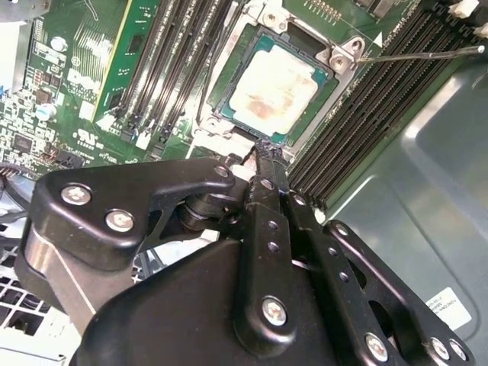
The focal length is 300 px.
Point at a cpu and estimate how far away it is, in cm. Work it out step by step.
Location: (271, 90)
Edges: (252, 127), (295, 57)
Size in pixels = sqrt((295 - 252)^2 + (127 - 57)^2) = 82 px
Actual size ≈ 4.8 cm
Distance from the camera = focal length * actual size / size in pixels = 300 * 4.8 / 82 = 17.6 cm
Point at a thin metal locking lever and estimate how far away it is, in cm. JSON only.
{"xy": [428, 54], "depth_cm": 12.7}
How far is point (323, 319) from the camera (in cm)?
7.5
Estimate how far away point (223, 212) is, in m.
0.113
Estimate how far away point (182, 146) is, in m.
0.209
